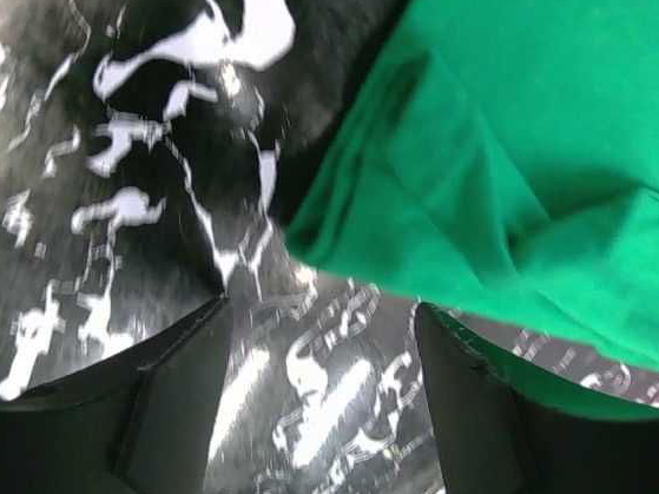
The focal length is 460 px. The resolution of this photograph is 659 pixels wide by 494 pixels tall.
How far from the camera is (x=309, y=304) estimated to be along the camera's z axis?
17.1 cm

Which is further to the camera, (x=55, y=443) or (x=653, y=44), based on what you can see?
(x=653, y=44)

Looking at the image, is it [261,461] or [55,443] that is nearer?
[55,443]

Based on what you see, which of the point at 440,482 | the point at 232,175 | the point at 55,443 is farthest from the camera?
the point at 440,482

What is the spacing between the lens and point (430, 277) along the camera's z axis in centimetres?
16.6

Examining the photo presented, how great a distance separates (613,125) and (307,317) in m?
0.14

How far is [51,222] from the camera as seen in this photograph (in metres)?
0.12

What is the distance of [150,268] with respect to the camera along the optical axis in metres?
0.14

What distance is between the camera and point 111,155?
0.384 ft

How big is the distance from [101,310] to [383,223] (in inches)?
3.62

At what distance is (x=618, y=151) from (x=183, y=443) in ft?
0.61

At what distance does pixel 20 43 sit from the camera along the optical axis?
0.322 feet

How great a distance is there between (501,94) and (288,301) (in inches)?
3.92

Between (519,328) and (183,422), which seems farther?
(519,328)

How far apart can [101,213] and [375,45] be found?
87 millimetres

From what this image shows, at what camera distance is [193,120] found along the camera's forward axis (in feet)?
0.39

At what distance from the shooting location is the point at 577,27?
0.473ft

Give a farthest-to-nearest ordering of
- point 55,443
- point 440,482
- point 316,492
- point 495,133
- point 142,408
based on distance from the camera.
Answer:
point 440,482 > point 316,492 > point 495,133 > point 142,408 > point 55,443

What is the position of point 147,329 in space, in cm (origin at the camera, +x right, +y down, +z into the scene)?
(-6.0, 2.7, 15.0)

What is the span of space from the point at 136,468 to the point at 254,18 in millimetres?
100

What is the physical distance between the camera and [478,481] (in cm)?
9.3

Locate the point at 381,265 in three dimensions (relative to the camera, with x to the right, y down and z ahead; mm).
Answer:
(18, 6, 156)

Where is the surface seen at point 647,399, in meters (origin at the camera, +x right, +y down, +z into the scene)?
(0.252, 0.120, 0.357)
